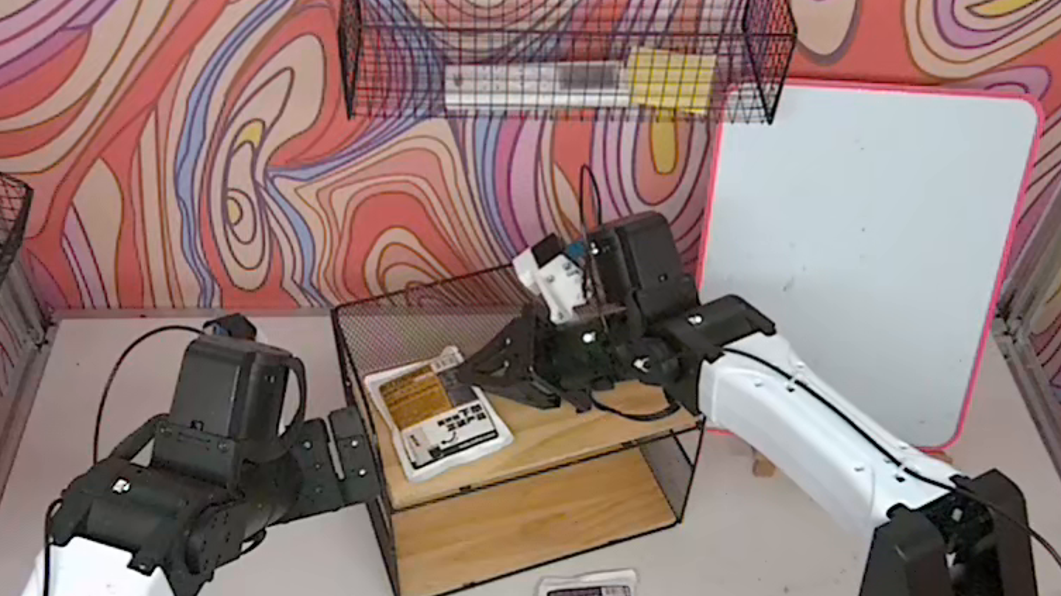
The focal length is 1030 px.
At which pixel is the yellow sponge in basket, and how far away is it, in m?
(693, 78), 0.926 m
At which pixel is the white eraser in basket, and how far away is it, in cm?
(547, 82), 82.9 cm
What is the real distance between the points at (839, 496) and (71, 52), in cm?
83.1
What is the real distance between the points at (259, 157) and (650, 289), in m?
0.533
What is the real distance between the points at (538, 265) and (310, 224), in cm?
38.5
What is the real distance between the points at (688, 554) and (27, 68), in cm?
81.3
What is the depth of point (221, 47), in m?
1.013
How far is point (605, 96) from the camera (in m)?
0.842
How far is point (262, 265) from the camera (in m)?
1.219
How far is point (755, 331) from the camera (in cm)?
71.6
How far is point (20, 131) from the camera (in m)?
1.073
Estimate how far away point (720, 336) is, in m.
0.716
